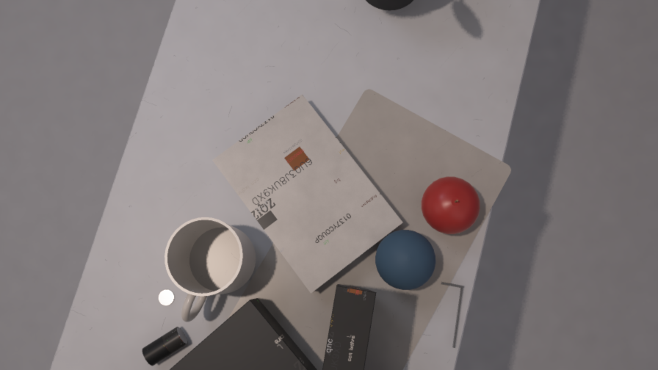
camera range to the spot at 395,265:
67 centimeters
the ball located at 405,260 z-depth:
67 centimeters
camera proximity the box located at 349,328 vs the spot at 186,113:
The box located at 349,328
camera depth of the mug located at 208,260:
75 centimeters
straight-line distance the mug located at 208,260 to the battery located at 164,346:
12 centimeters
